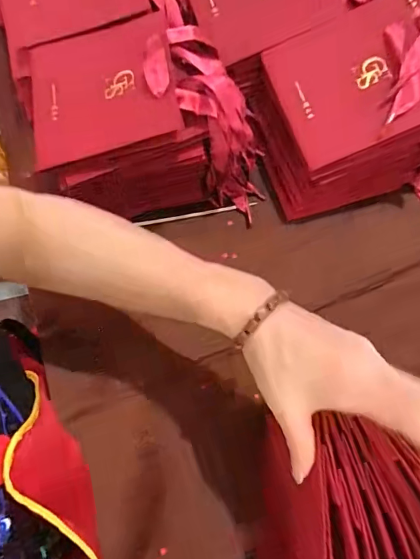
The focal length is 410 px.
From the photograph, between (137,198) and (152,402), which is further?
(137,198)

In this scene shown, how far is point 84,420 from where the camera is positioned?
0.368 m

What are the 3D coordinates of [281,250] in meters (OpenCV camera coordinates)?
(0.081, -0.032, 0.472)

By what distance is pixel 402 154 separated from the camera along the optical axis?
16.54 inches

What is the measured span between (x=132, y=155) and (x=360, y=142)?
0.699ft

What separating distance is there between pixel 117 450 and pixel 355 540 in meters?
0.226

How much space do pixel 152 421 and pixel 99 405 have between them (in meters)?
0.053

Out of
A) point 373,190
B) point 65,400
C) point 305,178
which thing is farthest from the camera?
point 373,190

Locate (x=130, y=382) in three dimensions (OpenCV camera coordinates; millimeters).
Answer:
(-76, 100, 381)

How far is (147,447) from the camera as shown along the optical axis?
0.379m

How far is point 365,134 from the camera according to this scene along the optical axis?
39.5 centimetres

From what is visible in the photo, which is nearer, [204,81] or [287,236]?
[204,81]

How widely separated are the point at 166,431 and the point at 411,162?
0.371 meters

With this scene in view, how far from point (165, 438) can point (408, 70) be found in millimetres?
408

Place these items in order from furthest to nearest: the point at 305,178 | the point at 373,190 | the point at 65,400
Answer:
the point at 373,190, the point at 305,178, the point at 65,400

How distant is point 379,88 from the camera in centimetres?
40.3

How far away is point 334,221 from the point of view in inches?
18.02

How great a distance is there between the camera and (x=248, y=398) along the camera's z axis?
1.273ft

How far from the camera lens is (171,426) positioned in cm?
38.4

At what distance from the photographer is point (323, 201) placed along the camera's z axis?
44.6 cm

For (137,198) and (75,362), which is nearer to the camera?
(75,362)

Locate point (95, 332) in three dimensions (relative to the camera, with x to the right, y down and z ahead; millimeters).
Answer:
(-109, 52, 379)

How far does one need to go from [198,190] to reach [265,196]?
0.078 m
